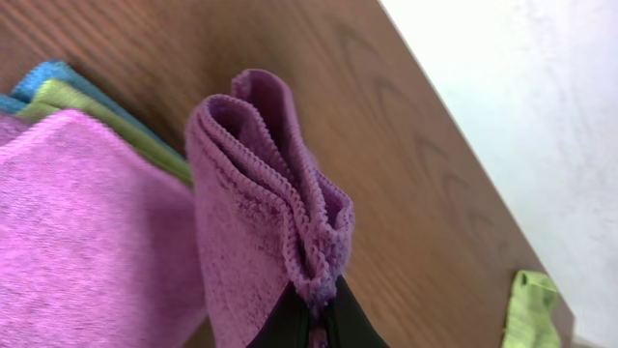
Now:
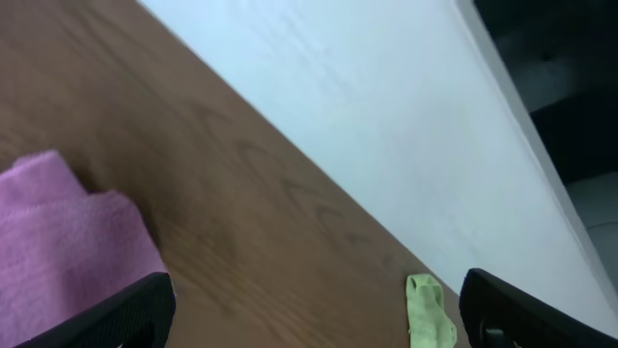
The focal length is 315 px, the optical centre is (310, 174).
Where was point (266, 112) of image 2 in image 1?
[412, 43]
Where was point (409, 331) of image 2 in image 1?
[505, 330]
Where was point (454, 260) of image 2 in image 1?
[580, 265]
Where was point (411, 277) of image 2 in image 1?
[523, 273]
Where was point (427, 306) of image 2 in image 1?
[531, 308]
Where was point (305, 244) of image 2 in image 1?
[424, 215]
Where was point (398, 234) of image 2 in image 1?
[520, 218]
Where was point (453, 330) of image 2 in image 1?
[556, 343]
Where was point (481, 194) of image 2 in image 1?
out of view
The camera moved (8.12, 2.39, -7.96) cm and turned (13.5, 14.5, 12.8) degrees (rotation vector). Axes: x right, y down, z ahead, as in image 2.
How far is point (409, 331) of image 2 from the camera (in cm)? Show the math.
Same point in image 1: (505, 330)
Lens distortion: small
Corrected for the turn = (505, 330) rotated by (-13.5, -14.5, -12.8) degrees = (462, 364)
Shift in x = 462 - 409 = 53 px
Pixels from centre = 462 - 310 = 152 px
Depth = (focal length * move right - pixels from centre * move ahead) / shift = (315 * 8.12 - 152 * (-7.96)) / 53 = (2557.8 - (-1209.92)) / 53 = 3767.72 / 53 = 71.1 cm
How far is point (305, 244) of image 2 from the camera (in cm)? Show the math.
Same point in image 1: (424, 215)
Lens distortion: small
Corrected for the turn = (424, 215) rotated by (-13.5, -14.5, -12.8) degrees = (358, 271)
Shift in x = 358 - 305 = 53 px
Pixels from centre = 358 - 310 = 48 px
Depth = (focal length * move right - pixels from centre * move ahead) / shift = (315 * 8.12 - 48 * (-7.96)) / 53 = (2557.8 - (-382.08)) / 53 = 2939.88 / 53 = 55.5 cm
